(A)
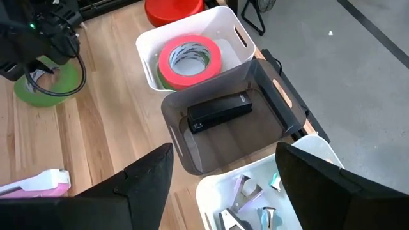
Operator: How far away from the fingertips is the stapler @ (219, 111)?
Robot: It's 248mm.
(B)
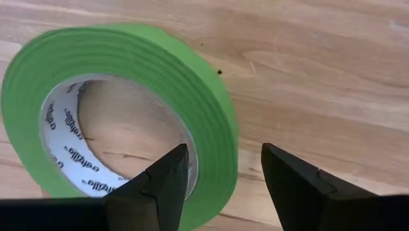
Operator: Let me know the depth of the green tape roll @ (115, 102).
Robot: Roughly 126mm from the viewpoint.
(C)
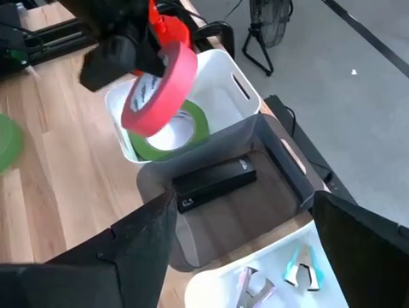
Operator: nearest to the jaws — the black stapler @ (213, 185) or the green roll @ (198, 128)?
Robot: The black stapler, it's closer.
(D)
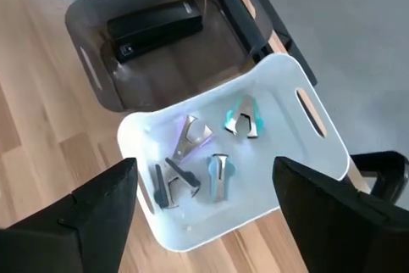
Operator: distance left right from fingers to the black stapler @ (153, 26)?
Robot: Roughly 47mm left.
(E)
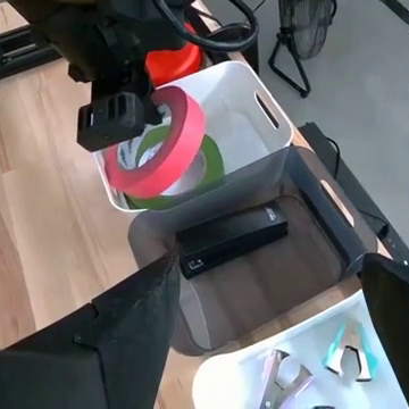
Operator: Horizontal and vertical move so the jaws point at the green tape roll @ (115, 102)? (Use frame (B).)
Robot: Shift 68mm left and 19mm up.
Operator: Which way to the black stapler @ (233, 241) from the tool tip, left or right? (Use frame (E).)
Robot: The answer is left.
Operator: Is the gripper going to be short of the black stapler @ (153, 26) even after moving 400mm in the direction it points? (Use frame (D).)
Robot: Nope.
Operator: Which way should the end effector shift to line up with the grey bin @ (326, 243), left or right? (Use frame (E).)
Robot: My answer: right.
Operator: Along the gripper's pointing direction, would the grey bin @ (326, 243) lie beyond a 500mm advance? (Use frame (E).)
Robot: Nope.
